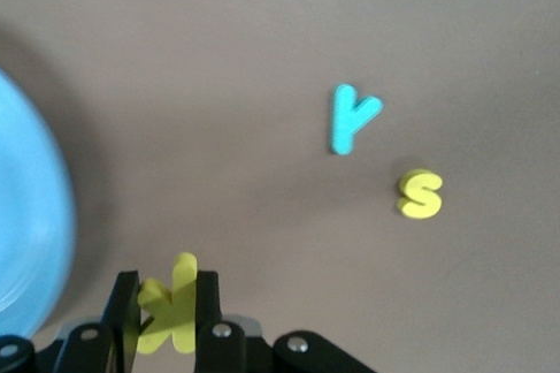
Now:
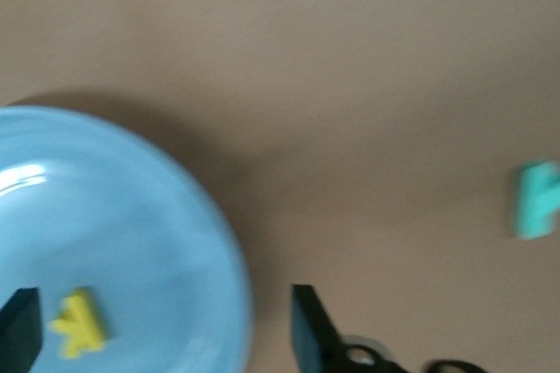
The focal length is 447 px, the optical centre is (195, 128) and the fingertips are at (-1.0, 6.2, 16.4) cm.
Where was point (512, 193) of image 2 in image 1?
[326, 113]
